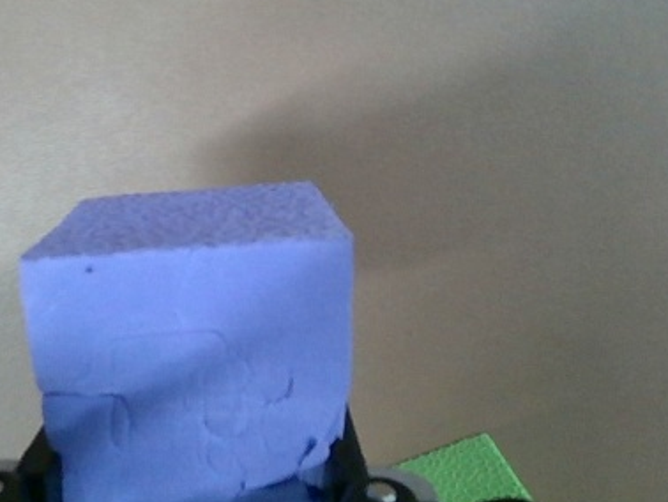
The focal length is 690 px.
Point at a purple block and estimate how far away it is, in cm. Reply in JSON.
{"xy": [188, 313], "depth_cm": 12.2}
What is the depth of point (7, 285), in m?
0.265
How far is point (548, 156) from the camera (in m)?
0.256
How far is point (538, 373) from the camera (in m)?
0.268
